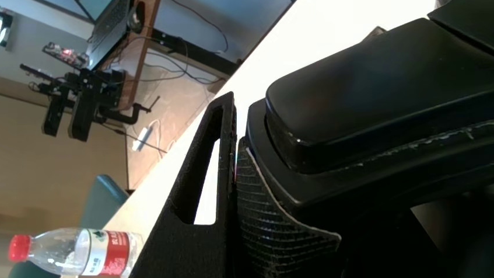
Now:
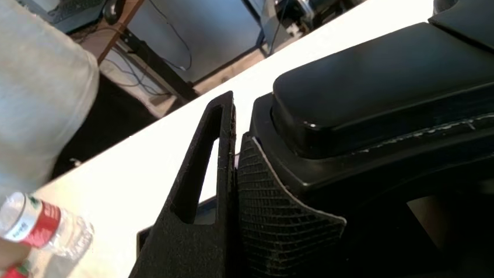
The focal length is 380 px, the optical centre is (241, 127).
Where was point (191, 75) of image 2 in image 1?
[237, 53]
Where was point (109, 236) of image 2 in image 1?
hidden
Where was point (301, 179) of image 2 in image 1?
on the gripper
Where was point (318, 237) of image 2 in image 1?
on the gripper
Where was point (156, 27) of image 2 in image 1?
[189, 18]
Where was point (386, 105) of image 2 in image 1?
on the gripper
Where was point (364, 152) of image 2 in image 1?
on the gripper
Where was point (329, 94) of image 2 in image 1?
on the gripper
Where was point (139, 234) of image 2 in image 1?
hidden
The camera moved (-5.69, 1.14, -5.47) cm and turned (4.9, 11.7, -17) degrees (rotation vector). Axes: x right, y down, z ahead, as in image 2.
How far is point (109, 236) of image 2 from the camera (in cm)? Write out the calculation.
Match in image 1: hidden, so can't triangulate
Estimated depth ≈ 56.5 cm
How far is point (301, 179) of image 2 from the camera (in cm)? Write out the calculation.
Match in image 1: it moves with the camera, so can't triangulate
Estimated depth ≈ 6.7 cm
